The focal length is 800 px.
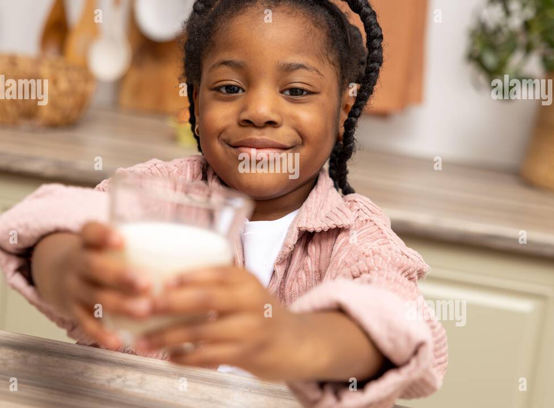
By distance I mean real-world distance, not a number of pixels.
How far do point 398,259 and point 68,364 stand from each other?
0.32m

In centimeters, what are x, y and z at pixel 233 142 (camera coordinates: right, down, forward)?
(-5, -7, 89)

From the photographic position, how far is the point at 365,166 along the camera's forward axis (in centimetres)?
177

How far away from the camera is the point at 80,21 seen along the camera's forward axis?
6.47 feet

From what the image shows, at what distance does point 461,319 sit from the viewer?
1.46 meters

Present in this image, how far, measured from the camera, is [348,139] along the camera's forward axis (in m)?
0.99

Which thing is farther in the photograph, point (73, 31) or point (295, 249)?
point (73, 31)

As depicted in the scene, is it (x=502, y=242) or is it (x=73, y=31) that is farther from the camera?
(x=73, y=31)

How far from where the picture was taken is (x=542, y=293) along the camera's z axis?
1434 mm

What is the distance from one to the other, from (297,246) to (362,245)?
120mm

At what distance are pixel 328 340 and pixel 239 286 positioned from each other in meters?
0.09

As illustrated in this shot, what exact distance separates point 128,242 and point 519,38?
4.85 feet

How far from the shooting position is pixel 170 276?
484 mm

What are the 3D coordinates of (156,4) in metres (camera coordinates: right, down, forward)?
(-0.30, -0.49, 1.94)

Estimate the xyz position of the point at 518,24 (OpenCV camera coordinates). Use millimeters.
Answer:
(566, -420, 1864)

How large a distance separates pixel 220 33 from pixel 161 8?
1.07m

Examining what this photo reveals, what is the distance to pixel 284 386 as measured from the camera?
28.1 inches

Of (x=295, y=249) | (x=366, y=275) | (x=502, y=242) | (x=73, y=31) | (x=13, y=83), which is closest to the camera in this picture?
(x=366, y=275)

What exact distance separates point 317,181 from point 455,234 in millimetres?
507

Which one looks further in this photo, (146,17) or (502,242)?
(146,17)

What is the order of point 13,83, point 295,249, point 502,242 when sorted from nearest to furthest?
1. point 295,249
2. point 502,242
3. point 13,83

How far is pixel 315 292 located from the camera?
0.60 metres

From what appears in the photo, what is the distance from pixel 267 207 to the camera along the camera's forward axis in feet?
3.22
